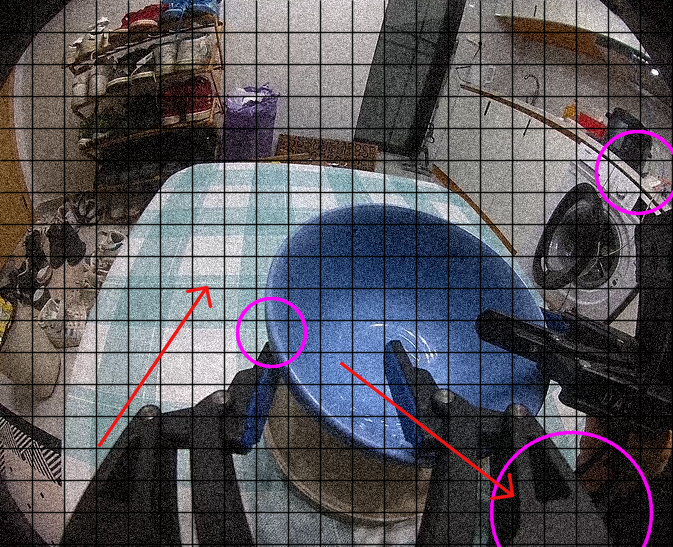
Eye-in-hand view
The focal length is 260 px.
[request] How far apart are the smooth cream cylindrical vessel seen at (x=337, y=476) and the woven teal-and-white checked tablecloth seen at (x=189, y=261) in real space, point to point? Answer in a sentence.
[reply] It's about 279 mm.
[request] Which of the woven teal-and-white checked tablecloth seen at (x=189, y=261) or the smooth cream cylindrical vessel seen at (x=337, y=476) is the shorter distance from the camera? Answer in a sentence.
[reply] It looks like the smooth cream cylindrical vessel is nearer.
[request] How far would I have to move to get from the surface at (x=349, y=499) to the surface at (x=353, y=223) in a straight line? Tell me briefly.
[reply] Around 197 mm, point to point.
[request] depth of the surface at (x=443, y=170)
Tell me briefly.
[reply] Depth: 1874 mm.
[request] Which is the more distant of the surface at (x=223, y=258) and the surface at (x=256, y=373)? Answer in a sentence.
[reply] That would be the surface at (x=223, y=258).
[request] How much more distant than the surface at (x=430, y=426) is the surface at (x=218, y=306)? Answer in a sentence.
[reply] It's 183 mm farther away.
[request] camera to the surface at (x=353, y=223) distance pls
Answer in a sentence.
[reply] I'd estimate 178 mm.
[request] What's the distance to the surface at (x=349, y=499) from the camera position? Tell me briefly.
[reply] 130 mm from the camera.
